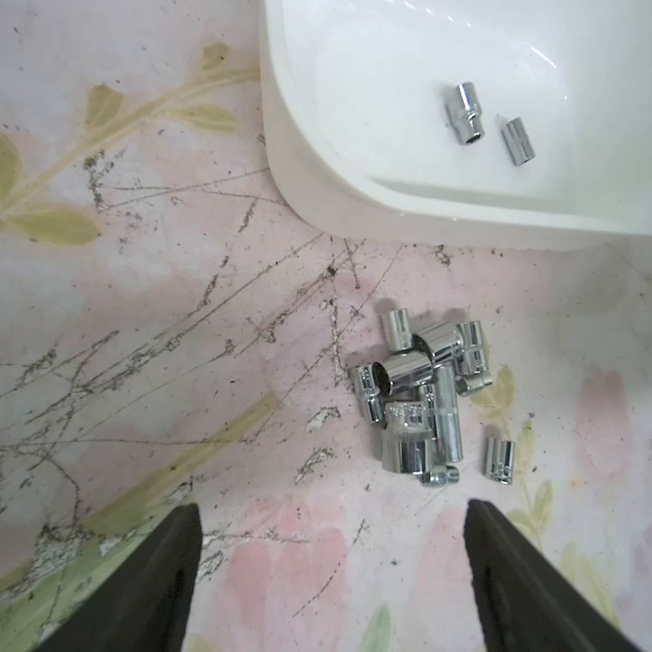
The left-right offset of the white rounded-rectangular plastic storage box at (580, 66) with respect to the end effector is 17 centimeters to the right.
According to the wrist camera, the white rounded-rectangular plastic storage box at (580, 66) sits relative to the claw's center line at 12 centimeters up.
